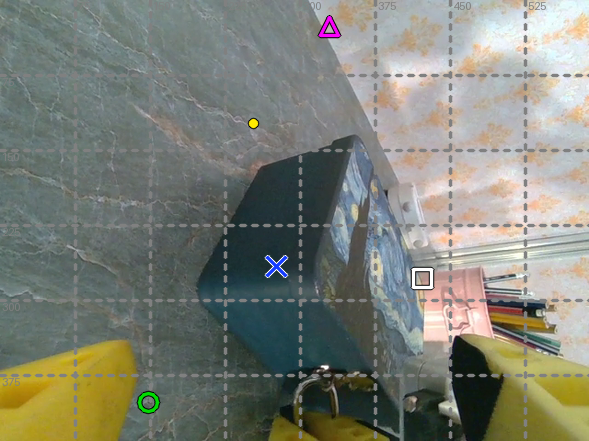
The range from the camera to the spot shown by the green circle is 6 inches.
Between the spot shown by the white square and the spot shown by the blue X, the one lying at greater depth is the spot shown by the white square.
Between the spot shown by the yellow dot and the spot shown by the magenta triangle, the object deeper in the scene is the spot shown by the magenta triangle.
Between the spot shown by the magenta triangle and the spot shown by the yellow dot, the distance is 11 inches.
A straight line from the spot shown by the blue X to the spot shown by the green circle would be 3 inches long.
